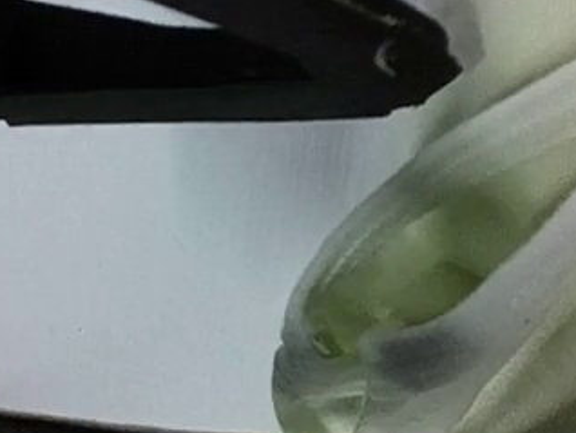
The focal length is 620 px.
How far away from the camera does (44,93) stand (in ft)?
0.26

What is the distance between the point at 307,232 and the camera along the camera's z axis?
0.11 metres

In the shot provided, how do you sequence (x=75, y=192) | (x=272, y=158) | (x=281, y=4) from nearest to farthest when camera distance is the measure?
1. (x=281, y=4)
2. (x=272, y=158)
3. (x=75, y=192)

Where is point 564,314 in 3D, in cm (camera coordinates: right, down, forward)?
(3.5, 1.3, 7.4)

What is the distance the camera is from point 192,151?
0.13 metres

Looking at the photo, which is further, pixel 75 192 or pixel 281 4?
pixel 75 192

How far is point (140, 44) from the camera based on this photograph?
0.08 metres

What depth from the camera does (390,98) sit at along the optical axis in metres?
0.07

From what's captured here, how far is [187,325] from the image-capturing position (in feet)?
0.47

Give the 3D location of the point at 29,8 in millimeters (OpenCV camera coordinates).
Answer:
(-39, -31, 84)

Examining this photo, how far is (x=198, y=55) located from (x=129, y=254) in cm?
9.7

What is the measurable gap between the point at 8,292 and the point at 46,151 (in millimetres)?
90

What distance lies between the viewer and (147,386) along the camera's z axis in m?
0.16

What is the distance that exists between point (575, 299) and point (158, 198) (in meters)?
0.10

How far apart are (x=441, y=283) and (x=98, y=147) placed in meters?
0.11

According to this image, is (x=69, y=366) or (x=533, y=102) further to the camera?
(x=69, y=366)

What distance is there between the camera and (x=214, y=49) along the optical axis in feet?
0.24

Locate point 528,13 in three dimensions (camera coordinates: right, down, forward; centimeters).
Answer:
(3.1, -2.6, 7.4)

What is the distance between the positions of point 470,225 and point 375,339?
0.02m

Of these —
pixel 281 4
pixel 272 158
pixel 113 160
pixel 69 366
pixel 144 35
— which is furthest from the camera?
pixel 69 366

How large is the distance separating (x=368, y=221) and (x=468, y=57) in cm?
2.7

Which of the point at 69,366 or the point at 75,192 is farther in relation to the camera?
the point at 69,366

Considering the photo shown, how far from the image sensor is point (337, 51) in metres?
0.06
